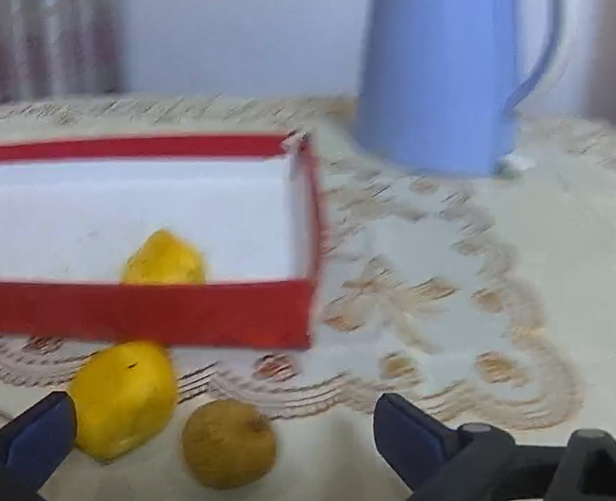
Q: Figure out whether the surface at [612, 63] or the yellow fruit at [122, 399] is nearer the camera.
A: The yellow fruit at [122, 399].
Q: How far from the camera would you say the brown round fruit at [228, 443] is?
A: Somewhere near 15.1 centimetres.
Q: the red tray at [43, 311] further from lens than the blue electric kettle at [453, 42]
A: no
Q: The surface at [157, 26] is it farther from camera than the surface at [143, 238]?
A: yes
Q: Please report the distance between the lens and the surface at [391, 230].
A: I'd say 33.1 centimetres.
Q: the camera and the surface at [500, 274] more than 20 centimetres apart?
A: yes
